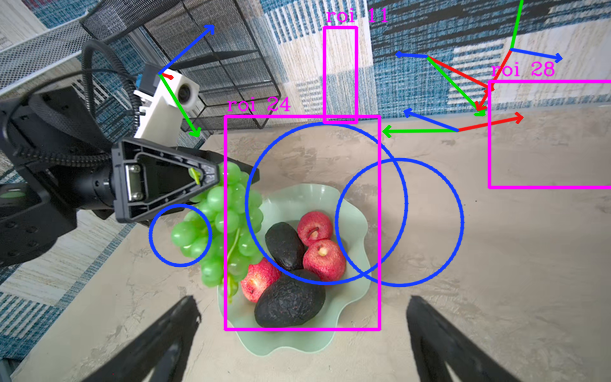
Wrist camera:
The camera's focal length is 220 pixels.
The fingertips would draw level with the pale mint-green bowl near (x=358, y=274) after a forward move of 0.125 m.
